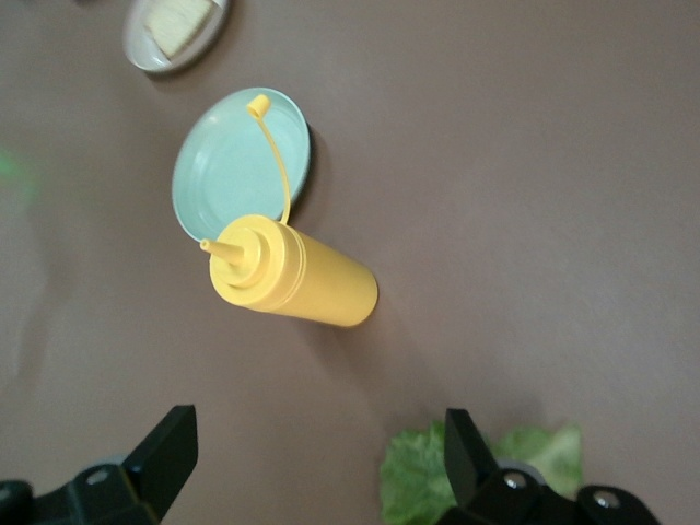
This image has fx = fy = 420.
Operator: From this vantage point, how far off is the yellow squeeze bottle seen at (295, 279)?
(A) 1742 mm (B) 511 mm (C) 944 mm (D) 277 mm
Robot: (D)
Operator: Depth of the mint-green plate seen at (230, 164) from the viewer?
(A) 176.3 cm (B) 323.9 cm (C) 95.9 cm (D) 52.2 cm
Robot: (D)
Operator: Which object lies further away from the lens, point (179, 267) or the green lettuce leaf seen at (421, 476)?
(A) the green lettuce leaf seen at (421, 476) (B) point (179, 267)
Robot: (B)
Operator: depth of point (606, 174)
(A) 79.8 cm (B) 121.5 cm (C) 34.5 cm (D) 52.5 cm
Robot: (C)
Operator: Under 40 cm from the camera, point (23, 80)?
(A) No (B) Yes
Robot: (A)
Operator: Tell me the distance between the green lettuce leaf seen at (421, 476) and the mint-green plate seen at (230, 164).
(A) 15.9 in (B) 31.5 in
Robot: (A)
